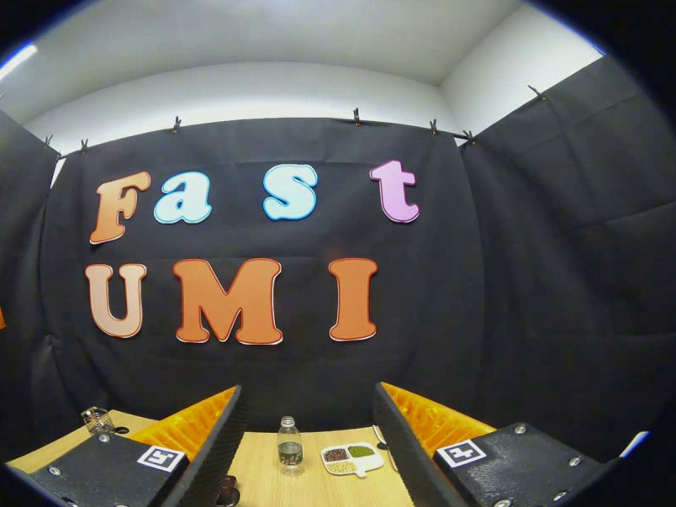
From the viewpoint of this photo, the surface at [470, 331] is 0.896m away.
Seen from the camera, the surface at [109, 332] lies at a depth of 0.637m.
From the surface at [307, 422] to the surface at [126, 177] it is 1.235m.
